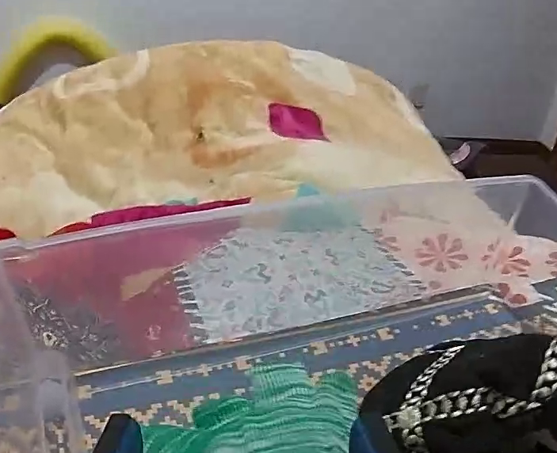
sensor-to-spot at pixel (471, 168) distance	1.5 metres
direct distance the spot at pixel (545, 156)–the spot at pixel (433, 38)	1.0 metres
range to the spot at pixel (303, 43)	1.5 metres
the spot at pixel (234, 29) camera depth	1.4 metres
